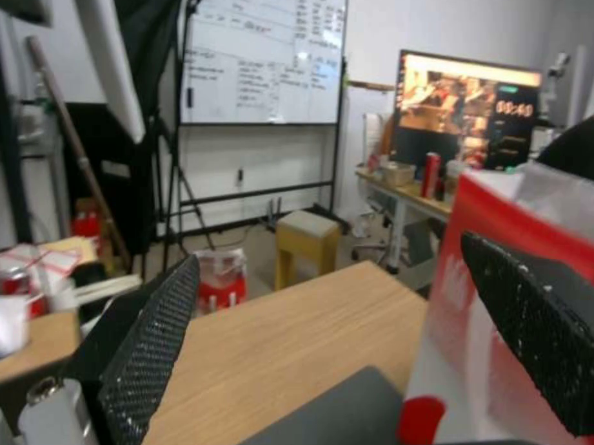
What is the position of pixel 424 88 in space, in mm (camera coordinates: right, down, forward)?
(550, -432, 1340)

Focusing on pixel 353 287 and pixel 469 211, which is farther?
pixel 353 287

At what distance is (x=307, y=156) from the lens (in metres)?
3.155

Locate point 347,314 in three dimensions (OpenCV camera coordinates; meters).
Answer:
(0.109, 0.147, 0.664)

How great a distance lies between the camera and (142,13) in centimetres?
92.1

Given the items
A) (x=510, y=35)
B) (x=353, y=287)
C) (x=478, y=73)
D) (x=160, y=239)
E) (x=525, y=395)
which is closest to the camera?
(x=525, y=395)

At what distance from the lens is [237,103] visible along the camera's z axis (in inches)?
92.50

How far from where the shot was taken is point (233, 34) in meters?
2.214

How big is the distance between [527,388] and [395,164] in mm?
1276

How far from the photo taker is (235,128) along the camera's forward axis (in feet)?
8.627

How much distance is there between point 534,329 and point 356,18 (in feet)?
10.289

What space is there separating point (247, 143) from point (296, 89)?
1.776ft

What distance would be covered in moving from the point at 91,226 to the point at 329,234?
159.0cm

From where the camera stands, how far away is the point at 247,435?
424 mm

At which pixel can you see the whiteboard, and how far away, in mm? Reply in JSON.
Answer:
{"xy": [263, 55], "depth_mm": 2377}

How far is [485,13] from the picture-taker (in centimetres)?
387.6

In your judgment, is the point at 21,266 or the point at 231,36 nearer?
the point at 21,266

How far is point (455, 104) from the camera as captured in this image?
1330mm
